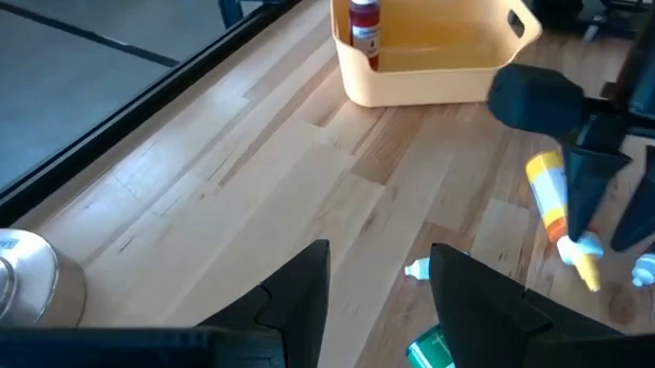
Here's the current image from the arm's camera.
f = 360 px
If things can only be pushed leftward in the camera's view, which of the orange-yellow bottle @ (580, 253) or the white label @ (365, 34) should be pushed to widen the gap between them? the white label
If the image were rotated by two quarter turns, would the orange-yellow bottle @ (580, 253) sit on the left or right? left
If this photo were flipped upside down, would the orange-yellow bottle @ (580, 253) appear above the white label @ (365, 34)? yes
